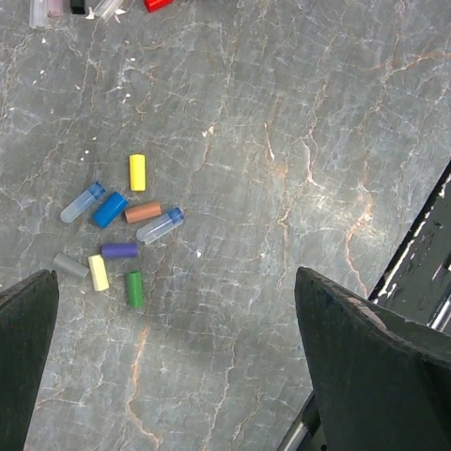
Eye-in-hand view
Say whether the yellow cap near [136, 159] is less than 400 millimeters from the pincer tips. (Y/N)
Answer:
Y
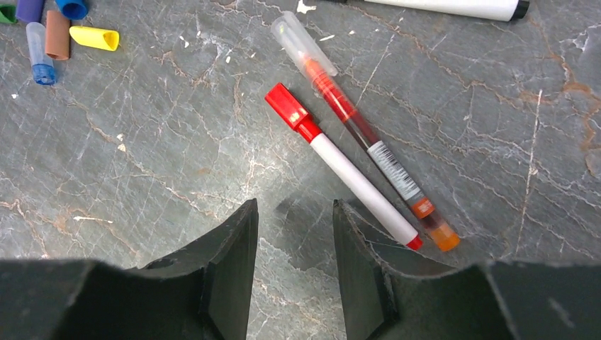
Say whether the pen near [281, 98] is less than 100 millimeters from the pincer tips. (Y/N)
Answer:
Y
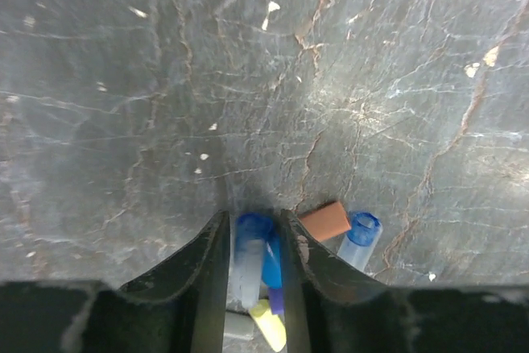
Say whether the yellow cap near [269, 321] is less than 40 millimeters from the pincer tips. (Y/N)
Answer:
N
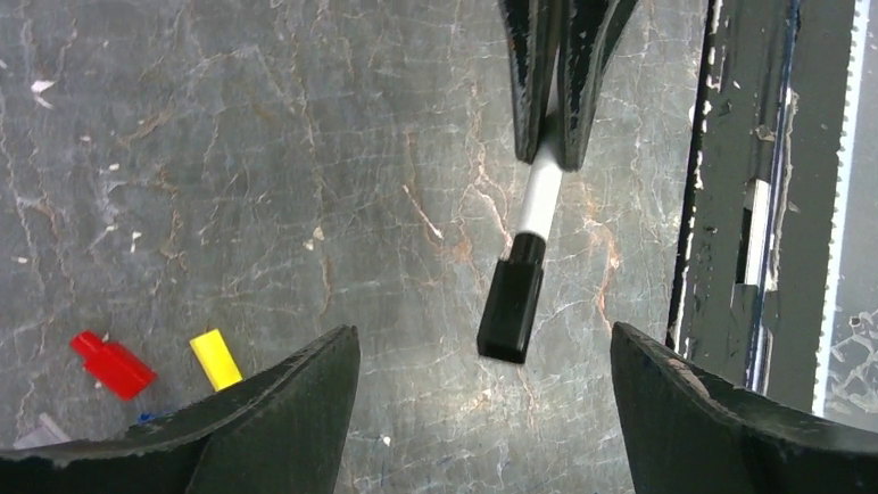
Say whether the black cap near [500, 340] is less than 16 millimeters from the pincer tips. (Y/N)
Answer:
N
